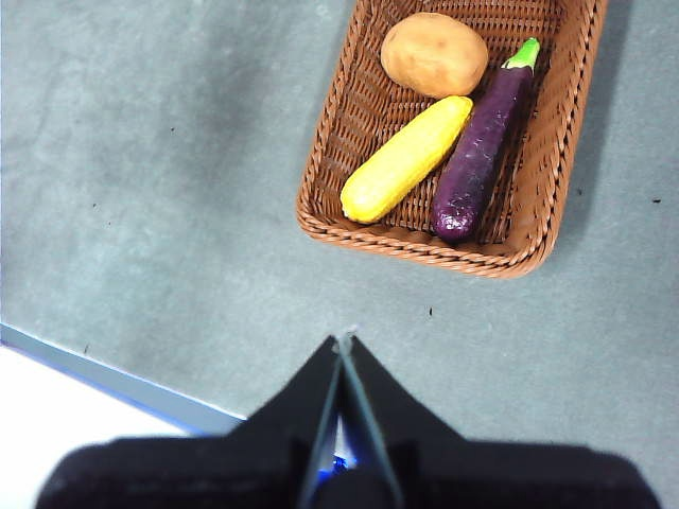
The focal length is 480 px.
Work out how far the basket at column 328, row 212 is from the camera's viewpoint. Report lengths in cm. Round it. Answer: It's 39 centimetres away.
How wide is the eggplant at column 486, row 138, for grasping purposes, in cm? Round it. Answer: Probably around 3 centimetres.
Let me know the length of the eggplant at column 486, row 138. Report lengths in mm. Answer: I'd say 163 millimetres.
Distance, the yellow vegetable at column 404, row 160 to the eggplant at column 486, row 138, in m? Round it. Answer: My estimate is 0.06 metres.
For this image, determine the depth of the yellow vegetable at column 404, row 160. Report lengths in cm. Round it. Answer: Around 37 centimetres.
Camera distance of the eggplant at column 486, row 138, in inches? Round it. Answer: Estimated at 14 inches.
